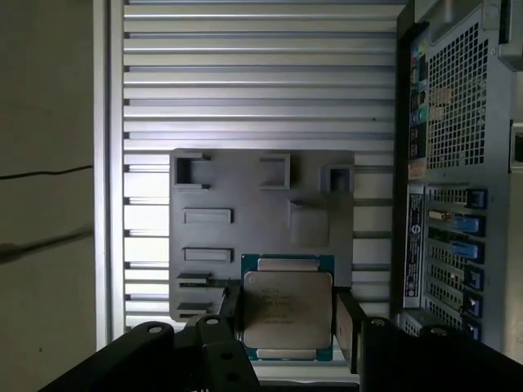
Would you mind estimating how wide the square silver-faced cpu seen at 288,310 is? 1.7 inches
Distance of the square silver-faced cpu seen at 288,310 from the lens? 6.1 inches
